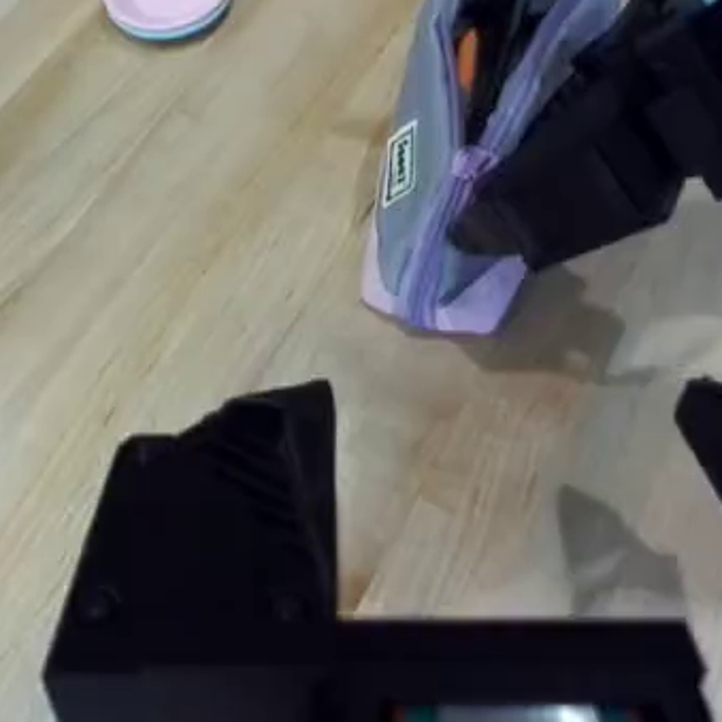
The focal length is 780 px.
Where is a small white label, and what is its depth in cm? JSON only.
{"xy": [401, 158], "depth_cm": 36.8}
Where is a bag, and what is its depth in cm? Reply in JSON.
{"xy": [444, 288], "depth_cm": 34.7}
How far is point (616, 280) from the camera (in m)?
0.39
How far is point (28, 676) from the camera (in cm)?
32.4
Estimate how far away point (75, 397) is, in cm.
37.8
